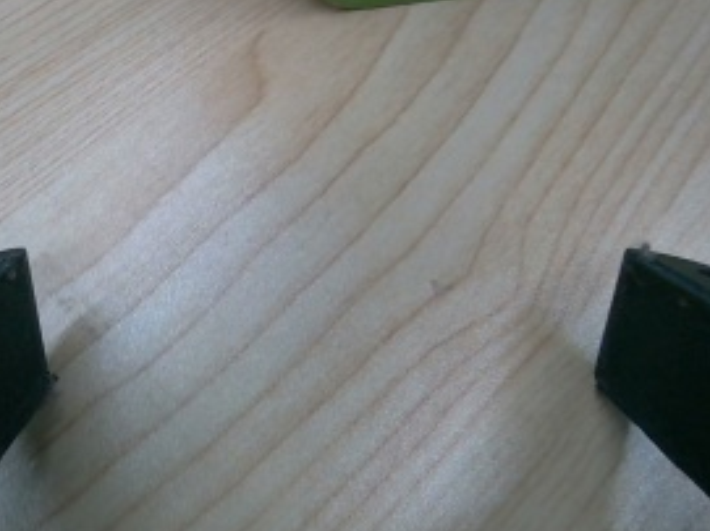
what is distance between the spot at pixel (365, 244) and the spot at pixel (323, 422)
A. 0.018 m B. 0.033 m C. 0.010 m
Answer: B
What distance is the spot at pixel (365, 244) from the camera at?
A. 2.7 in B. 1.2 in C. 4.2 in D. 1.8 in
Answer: C
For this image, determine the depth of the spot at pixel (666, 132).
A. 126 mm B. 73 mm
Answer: A
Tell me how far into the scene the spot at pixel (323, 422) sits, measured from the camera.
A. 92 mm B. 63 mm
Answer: A
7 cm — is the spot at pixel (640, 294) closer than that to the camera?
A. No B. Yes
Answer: A
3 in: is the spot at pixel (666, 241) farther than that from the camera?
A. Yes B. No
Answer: A
